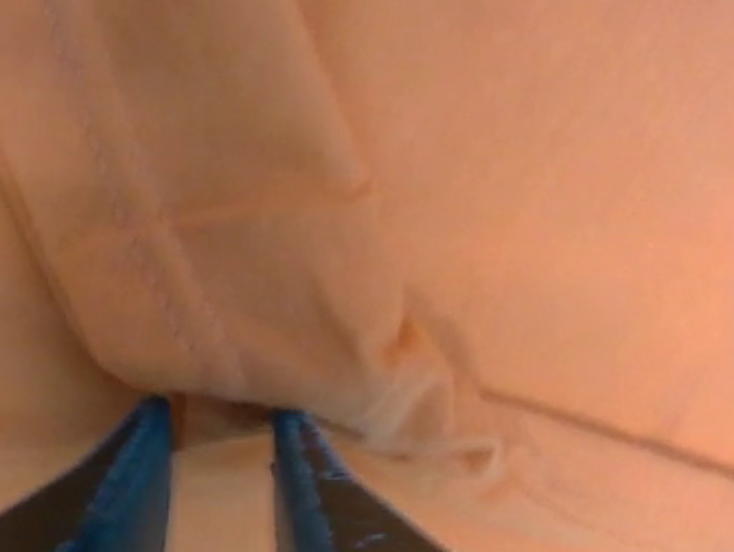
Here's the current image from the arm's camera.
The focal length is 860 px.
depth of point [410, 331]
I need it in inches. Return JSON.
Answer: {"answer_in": 6.6}
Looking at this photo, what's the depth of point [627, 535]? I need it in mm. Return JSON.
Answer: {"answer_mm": 244}
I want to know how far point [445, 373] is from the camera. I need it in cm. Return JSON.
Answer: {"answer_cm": 17.5}
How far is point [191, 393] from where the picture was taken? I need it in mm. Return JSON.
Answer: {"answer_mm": 151}
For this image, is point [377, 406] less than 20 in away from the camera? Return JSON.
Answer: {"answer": true}
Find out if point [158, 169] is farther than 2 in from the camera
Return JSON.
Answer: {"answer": true}
